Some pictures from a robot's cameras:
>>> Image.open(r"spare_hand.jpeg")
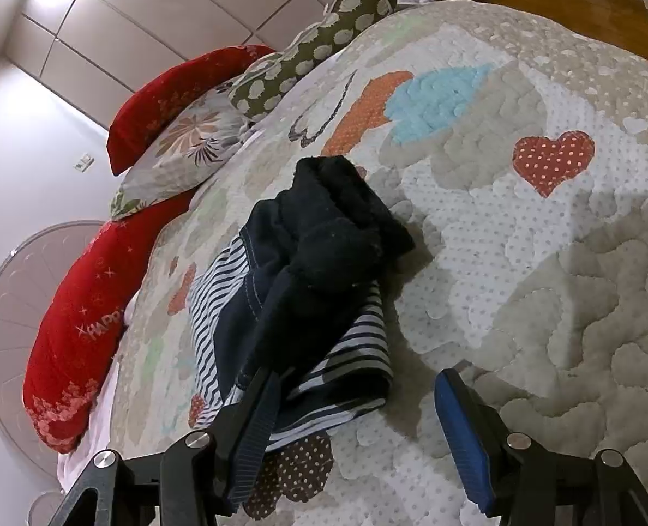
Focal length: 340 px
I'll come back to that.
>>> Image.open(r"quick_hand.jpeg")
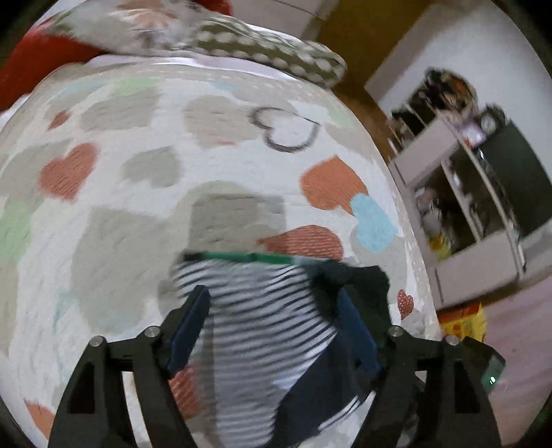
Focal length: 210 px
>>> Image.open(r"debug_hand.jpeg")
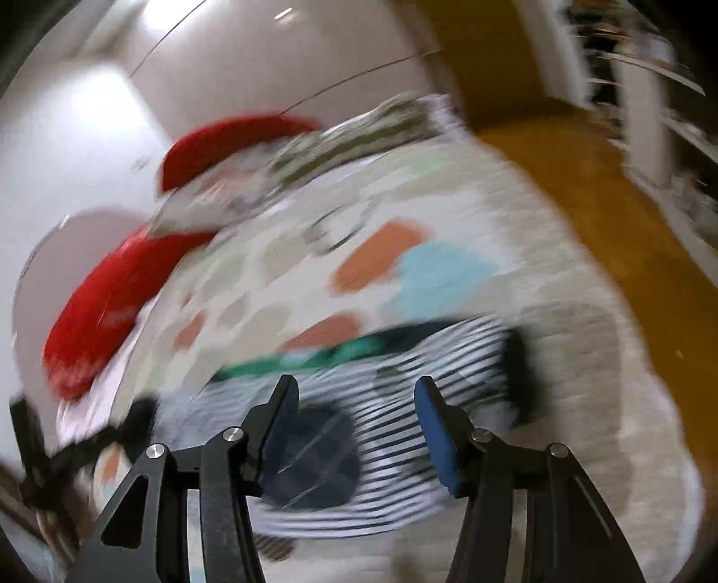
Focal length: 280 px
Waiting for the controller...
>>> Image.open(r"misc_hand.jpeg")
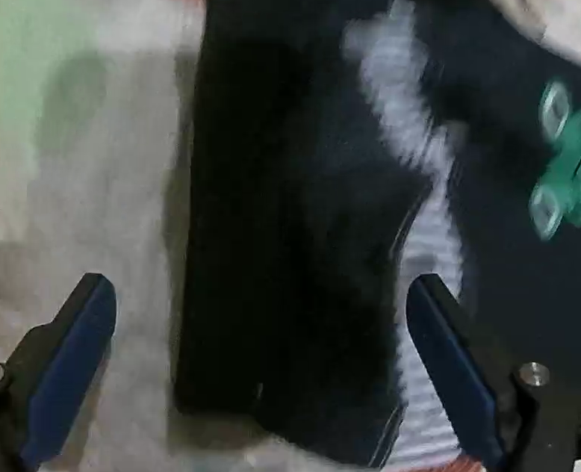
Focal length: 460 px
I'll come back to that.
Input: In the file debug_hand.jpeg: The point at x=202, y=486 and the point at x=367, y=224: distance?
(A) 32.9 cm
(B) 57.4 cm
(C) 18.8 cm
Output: A
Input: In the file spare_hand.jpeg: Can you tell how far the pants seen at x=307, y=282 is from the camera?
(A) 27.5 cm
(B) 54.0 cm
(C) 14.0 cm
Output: C
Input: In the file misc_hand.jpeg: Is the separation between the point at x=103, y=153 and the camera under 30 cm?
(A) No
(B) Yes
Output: B
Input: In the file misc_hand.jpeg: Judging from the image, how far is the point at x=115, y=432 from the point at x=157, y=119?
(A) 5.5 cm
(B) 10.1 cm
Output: B
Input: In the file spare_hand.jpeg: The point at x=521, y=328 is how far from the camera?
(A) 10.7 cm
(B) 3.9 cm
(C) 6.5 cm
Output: A
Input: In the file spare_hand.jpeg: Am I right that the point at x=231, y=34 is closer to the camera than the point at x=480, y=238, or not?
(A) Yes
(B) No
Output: B
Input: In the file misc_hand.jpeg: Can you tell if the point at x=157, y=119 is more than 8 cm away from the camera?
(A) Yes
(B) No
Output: A
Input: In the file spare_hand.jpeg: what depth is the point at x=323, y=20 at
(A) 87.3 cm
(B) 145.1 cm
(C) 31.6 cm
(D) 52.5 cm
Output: D
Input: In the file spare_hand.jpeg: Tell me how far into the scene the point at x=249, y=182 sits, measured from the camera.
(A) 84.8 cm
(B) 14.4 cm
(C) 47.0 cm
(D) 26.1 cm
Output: C
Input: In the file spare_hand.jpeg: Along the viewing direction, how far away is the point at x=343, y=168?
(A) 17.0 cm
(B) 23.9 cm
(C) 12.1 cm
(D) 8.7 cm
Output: A
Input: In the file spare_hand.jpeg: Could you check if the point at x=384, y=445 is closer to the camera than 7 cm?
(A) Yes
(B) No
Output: B
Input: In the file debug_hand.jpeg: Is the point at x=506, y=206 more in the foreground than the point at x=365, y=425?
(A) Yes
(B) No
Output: B
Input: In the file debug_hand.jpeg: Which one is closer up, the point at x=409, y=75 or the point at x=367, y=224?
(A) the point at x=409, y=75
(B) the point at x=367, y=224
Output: B
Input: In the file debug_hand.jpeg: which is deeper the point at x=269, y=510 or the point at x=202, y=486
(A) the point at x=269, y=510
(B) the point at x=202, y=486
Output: A
